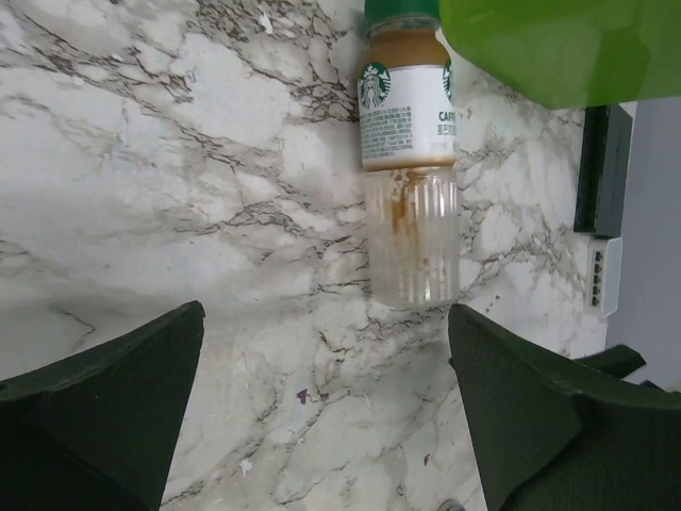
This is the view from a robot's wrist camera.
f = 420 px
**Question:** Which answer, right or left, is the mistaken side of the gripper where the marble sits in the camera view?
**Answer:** Right.

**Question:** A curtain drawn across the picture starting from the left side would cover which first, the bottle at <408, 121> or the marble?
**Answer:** The marble.

